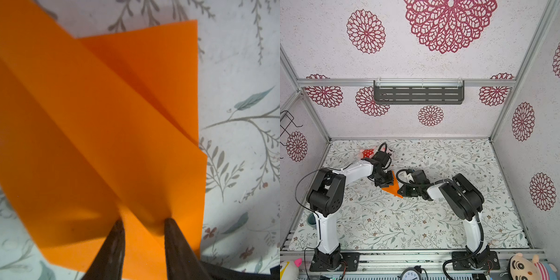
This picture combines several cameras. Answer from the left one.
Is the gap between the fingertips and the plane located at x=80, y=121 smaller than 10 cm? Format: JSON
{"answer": true}

